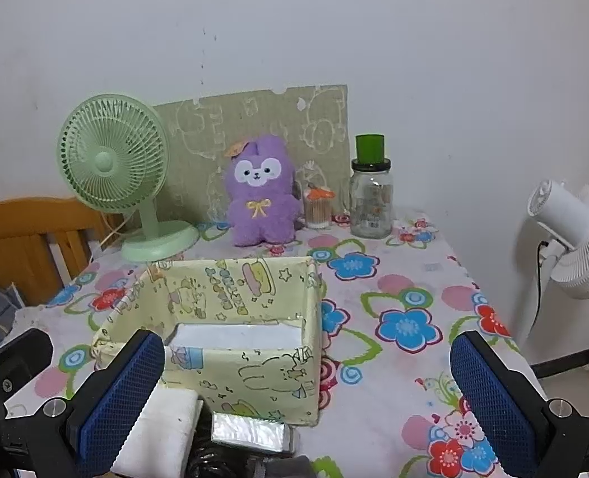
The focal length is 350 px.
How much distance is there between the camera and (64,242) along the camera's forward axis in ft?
2.64

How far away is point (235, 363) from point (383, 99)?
611 millimetres

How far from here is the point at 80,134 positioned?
0.49m

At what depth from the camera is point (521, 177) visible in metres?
0.70

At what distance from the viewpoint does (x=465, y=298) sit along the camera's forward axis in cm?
43.0

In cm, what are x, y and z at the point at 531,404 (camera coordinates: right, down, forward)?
(5.8, 4.2, 6.3)

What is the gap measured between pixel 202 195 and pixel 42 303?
2.281 ft

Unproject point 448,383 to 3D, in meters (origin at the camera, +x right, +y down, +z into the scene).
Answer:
(0.154, 0.147, 0.302)

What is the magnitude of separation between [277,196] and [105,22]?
0.59 m

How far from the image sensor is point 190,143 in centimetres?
72.1

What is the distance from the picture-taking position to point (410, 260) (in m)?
0.54

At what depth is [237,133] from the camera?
2.326 feet

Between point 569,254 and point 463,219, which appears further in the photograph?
point 463,219

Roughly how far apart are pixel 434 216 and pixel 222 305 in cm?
55.7

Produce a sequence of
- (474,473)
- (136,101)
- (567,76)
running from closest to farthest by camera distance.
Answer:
1. (474,473)
2. (136,101)
3. (567,76)

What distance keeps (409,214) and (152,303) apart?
0.56 metres

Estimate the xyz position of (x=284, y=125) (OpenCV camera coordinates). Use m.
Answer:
(-0.022, -0.239, 0.698)

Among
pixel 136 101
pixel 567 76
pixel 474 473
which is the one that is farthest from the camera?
pixel 567 76

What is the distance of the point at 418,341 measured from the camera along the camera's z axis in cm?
36.8

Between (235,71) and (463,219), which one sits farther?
(463,219)

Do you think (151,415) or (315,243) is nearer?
(151,415)

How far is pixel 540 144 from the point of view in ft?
2.17

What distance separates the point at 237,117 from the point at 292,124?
118 millimetres
